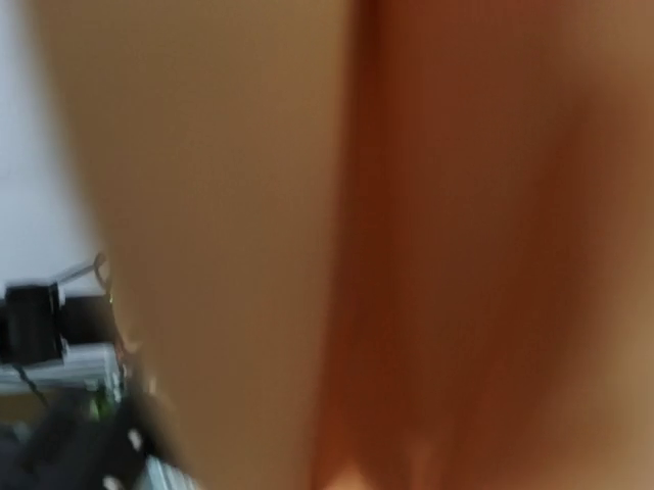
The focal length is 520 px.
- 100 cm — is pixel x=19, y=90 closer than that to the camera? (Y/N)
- Y
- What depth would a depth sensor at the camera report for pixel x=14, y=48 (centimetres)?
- Looks like 57.4 cm.
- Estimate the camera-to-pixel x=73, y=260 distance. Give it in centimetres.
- About 72.8 cm.
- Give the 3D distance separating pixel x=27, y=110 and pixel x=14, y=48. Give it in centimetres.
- I get 8.2 cm.
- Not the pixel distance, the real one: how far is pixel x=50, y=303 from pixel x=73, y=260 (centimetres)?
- The distance is about 24.1 cm.
